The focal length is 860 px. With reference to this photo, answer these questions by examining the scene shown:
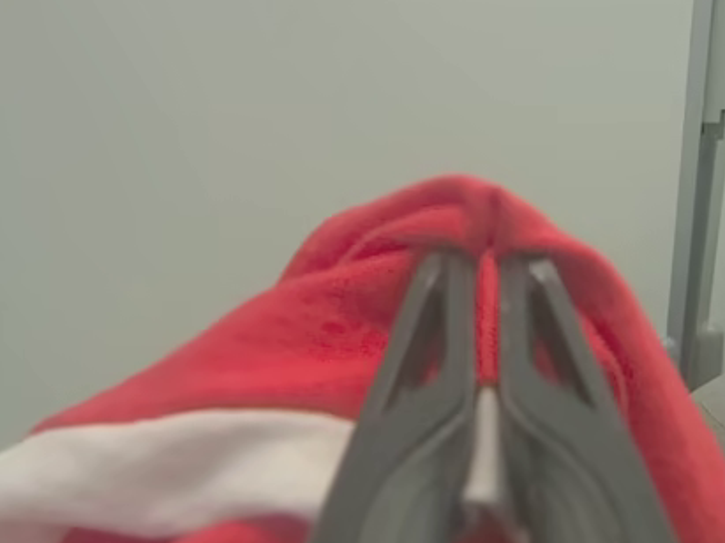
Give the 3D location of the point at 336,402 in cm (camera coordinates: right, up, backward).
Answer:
(-0.2, -1.4, -9.5)

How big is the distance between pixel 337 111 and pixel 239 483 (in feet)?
2.19

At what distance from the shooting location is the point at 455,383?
82mm

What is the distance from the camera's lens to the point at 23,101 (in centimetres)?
65.1

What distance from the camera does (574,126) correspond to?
0.84m

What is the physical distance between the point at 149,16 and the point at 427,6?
23.1 cm

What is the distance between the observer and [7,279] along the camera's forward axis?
68.9 cm

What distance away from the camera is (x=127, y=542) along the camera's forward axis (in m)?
0.10

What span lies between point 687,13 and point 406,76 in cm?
32.5

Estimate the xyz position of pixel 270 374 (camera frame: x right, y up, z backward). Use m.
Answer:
(-0.010, -0.011, -0.098)

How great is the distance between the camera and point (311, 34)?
2.335 ft

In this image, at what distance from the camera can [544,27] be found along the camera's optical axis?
0.79 meters

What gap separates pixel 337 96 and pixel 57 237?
0.802 ft

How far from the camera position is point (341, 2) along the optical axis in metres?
0.71

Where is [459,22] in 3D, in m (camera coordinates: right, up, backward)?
(0.087, 0.223, -0.756)

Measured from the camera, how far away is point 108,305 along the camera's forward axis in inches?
28.49

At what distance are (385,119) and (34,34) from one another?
0.28 meters
